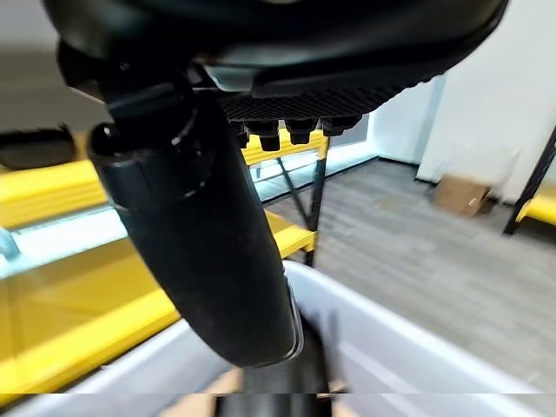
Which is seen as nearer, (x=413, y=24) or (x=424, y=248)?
(x=413, y=24)

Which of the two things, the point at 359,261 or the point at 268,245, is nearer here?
the point at 268,245

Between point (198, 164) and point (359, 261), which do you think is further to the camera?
point (359, 261)

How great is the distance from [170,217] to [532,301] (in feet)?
4.96

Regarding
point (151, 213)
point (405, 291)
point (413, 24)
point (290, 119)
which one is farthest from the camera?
point (405, 291)

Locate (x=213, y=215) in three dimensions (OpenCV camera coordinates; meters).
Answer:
(-0.018, 0.000, 0.074)

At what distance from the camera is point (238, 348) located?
4.01 inches

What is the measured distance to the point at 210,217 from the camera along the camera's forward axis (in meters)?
0.07

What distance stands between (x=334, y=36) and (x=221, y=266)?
0.216 ft

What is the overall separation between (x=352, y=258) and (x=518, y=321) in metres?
0.67

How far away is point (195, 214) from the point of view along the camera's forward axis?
0.233 feet

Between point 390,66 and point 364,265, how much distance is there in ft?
4.41

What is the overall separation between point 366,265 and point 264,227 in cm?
132.0

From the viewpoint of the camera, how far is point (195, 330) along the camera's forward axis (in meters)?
0.10

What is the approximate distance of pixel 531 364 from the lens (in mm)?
831

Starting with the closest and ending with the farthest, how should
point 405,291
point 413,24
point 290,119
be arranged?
point 413,24 → point 290,119 → point 405,291

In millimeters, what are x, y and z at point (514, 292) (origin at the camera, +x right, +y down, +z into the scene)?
(1020, 326, 1124)

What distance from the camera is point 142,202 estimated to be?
0.216ft

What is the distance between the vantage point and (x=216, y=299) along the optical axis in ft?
0.28

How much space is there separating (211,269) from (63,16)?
6.6 centimetres

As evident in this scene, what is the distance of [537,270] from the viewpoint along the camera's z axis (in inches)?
48.98

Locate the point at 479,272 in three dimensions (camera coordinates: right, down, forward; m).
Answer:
(0.963, 0.266, 1.250)

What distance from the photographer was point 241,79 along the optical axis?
0.06 m
